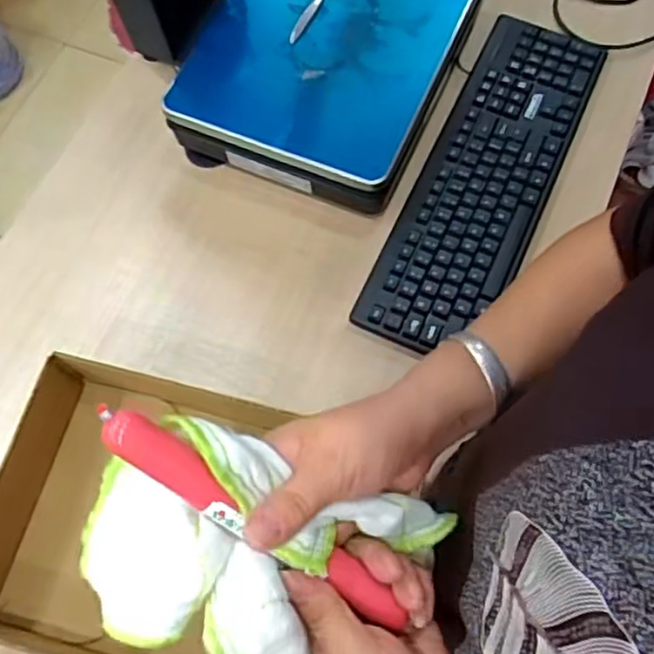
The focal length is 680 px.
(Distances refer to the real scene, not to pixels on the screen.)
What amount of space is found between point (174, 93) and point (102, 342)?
10.87 inches

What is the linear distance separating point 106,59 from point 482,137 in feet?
5.11

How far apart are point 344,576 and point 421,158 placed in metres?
0.50

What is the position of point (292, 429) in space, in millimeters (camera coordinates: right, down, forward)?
(-19, 55, 371)

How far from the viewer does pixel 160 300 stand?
72.5 centimetres

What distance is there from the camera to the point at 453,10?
77.9cm

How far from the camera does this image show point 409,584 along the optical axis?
14.36 inches

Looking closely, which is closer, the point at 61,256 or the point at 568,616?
the point at 568,616

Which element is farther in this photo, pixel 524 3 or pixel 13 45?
pixel 13 45

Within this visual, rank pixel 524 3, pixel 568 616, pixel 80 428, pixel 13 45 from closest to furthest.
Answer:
1. pixel 568 616
2. pixel 80 428
3. pixel 524 3
4. pixel 13 45

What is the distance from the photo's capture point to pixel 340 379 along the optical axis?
691 millimetres

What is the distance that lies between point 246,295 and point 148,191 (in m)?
0.17

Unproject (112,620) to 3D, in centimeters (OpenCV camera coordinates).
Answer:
(-11.2, 15.4, 37.0)

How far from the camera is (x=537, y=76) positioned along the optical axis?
0.80 metres

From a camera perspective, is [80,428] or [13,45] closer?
[80,428]

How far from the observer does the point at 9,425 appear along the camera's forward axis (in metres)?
0.71

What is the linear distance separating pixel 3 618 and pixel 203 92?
21.13 inches

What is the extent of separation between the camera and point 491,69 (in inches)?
31.27

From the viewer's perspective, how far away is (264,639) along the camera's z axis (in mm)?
332

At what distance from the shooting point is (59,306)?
28.73 inches

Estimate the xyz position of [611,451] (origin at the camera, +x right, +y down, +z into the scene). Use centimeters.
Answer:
(11.8, 5.1, 28.1)

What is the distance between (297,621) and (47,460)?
0.37m

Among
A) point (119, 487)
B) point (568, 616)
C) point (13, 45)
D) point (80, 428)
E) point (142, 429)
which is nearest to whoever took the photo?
point (568, 616)
